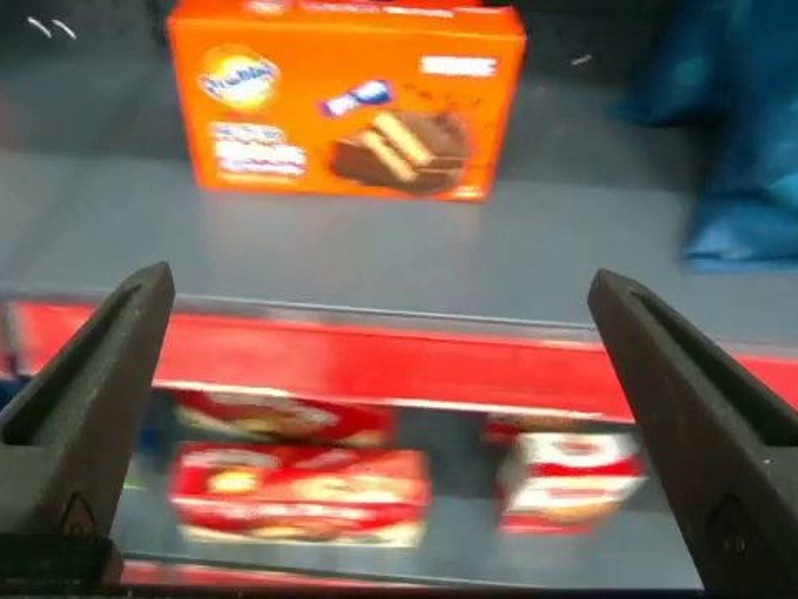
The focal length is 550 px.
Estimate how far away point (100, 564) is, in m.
0.06
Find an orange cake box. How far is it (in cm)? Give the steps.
Location: (346, 94)
Opposite edges: (179, 87), (509, 103)
Span in the image = √((509 − 179)² + (103 − 87)²) = 330 px
Physical span ≈ 18.2 cm
Depth = focal length × physical span / span in the image = 550 × 18.2 / 330 = 30.3 cm
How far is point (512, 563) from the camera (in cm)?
60.7
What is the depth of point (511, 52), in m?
0.28
